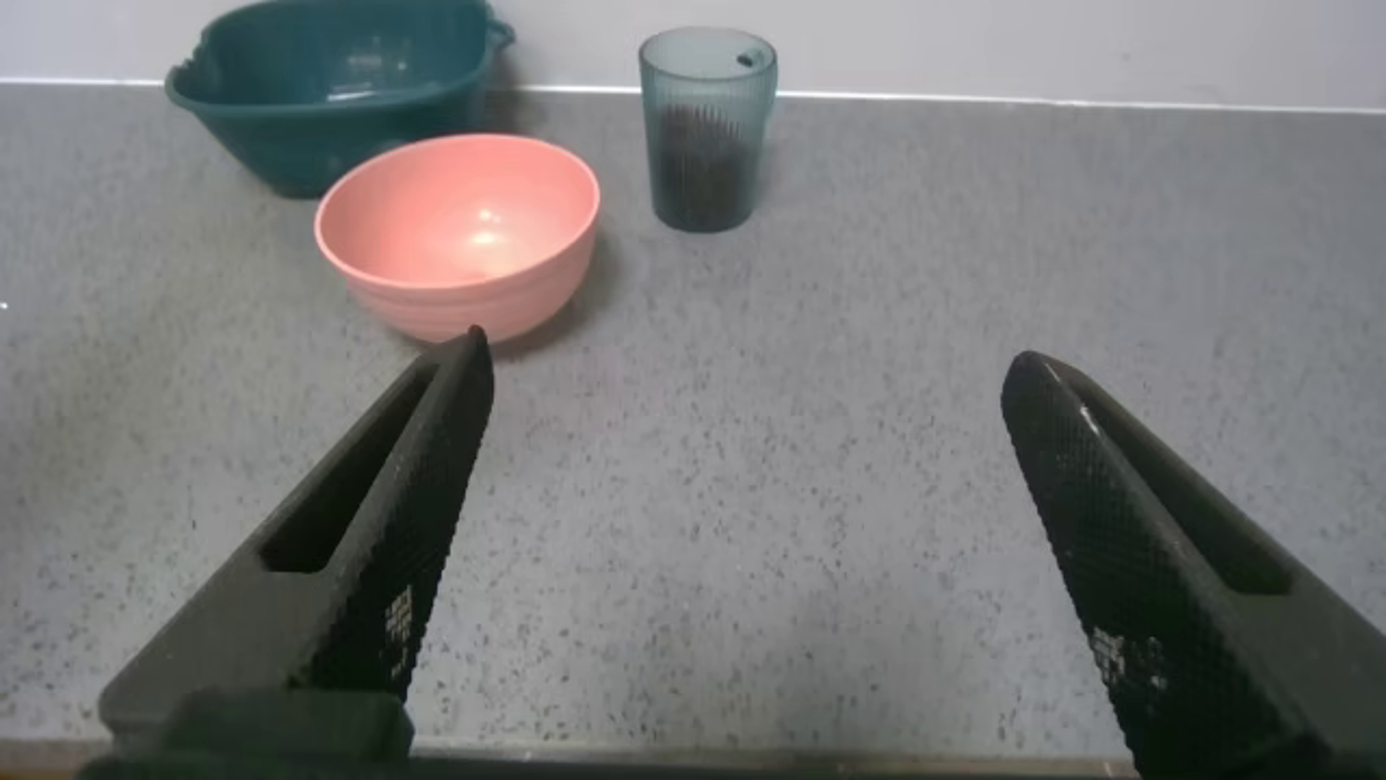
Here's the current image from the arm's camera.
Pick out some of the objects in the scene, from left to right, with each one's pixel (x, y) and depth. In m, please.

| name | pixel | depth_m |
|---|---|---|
| teal plastic basin | [299, 94] | 0.569 |
| pink bowl | [442, 237] | 0.437 |
| teal plastic cup | [707, 94] | 0.407 |

